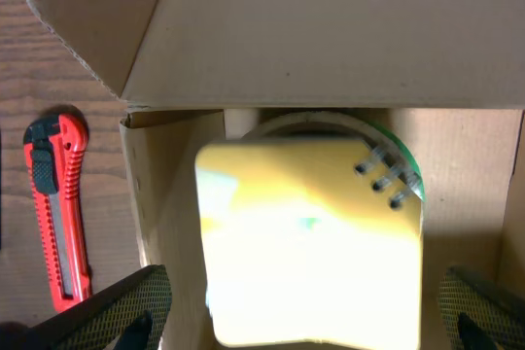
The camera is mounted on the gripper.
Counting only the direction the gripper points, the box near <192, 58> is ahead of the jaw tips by 4.4 centimetres.
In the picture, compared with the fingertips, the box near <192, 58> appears higher.
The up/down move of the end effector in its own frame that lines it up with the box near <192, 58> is 6.2 centimetres up.
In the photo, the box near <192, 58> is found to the left of the gripper.
